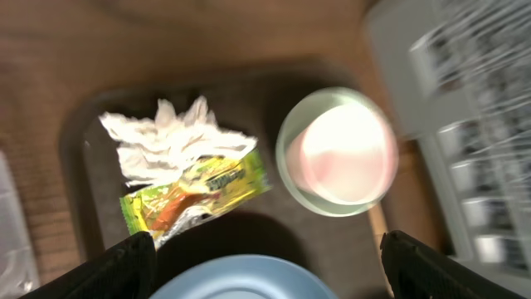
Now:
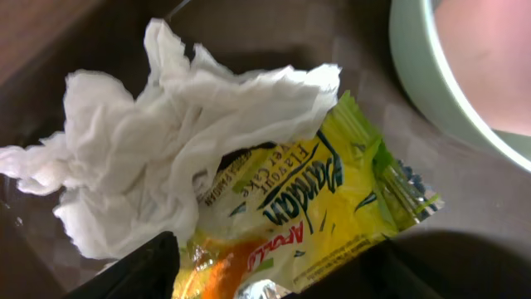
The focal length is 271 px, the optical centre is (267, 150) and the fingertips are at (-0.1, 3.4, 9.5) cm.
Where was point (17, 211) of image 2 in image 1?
[88, 138]
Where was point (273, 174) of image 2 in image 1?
[215, 170]
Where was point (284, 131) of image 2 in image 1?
[230, 153]
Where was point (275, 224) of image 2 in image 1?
[209, 190]
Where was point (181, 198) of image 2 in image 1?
[178, 165]
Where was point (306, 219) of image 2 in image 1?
[223, 190]
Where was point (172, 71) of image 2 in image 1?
[201, 117]
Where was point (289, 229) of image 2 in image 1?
[214, 193]
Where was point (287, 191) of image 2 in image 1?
[220, 178]
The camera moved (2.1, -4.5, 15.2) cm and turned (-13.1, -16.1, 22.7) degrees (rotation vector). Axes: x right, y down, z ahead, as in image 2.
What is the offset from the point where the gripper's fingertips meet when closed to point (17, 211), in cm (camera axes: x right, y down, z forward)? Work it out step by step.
In image 1: (88, 138)
Lens distortion: small
Corrected for the turn = (88, 138) rotated by (13.1, 16.1, -22.7) degrees = (176, 130)
Shift in x = 176 - 17 = 159 px
Pixels from centre = 176 - 267 = -91 px
Depth = (focal length × move right - pixels from centre × move ahead) / shift = (271 × 2.1 - (-91) × 15.2) / 159 = (569.1 - (-1383.2)) / 159 = 1952.3 / 159 = 12.3 cm
Right of the camera ≈ -11.5 cm
Down from the camera ≈ 2.8 cm
From the fingertips = (right, down, depth) - fingertips = (-11.5, 2.8, 12.3) - (-0.1, 3.4, 9.5) = (-11.4, -0.6, 2.8) cm
Between the fingers? no
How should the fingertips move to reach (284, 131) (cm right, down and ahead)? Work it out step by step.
In image 1: (230, 153)
Lens distortion: small
Corrected for the turn = (230, 153) rotated by (13.1, 16.1, -22.7) degrees = (297, 91)
Shift in y = 91 - 131 = -40 px
Pixels from centre = 91 - 150 = -59 px
Depth = (focal length × move down - pixels from centre × move ahead) / shift = (271 × (-4.5) - (-59) × 15.2) / (-40) = (-1219.5 - (-896.8)) / (-40) = -322.7 / (-40) = 8.1 cm
Right of the camera = (x - centre x) × depth / focal length = (284 - 267) × 8.1 / 271 = 0.5 cm
Down from the camera = (y - centre y) × depth / focal length = (131 - 150) × 8.1 / 271 = -0.6 cm
From the fingertips = (right, down, depth) - fingertips = (0.5, -0.6, 8.1) - (-0.1, 3.4, 9.5) = (0.6, -4.0, -1.4) cm
Between the fingers? no
